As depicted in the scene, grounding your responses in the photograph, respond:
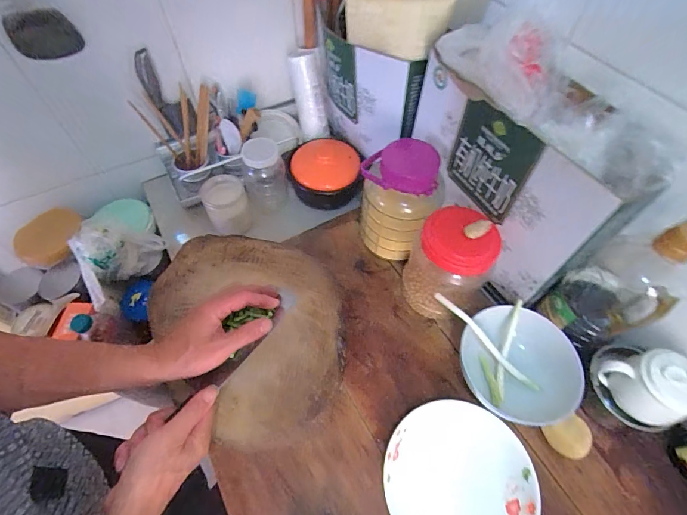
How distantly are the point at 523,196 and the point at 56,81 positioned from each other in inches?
32.94

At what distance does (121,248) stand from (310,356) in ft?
1.58

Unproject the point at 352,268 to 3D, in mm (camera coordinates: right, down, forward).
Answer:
(18, 22, 722)

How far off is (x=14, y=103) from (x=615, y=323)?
1.08 meters

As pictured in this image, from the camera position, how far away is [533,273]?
0.56m

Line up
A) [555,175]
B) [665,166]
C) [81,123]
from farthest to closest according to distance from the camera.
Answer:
1. [81,123]
2. [555,175]
3. [665,166]

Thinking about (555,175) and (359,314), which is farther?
(359,314)

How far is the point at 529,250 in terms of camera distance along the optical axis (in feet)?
1.79

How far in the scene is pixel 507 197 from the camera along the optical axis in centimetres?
54.8

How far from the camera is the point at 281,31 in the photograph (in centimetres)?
87.9

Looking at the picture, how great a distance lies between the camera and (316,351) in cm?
51.8

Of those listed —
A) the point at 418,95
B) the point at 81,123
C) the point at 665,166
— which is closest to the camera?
the point at 665,166

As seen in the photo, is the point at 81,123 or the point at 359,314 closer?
the point at 359,314

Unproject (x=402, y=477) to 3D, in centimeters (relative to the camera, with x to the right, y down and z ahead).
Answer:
(8.2, 30.6, 51.3)

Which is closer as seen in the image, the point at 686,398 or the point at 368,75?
the point at 686,398

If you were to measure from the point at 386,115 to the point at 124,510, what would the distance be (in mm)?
708

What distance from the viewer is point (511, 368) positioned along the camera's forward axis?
0.58m

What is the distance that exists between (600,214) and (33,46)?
89.5 centimetres

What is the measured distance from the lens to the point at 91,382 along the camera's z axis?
39.9cm

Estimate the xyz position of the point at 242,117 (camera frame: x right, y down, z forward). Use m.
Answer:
(-0.220, -0.304, 0.802)

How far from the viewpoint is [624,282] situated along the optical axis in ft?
1.78

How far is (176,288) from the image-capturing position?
57.7 cm

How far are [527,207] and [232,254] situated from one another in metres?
0.46
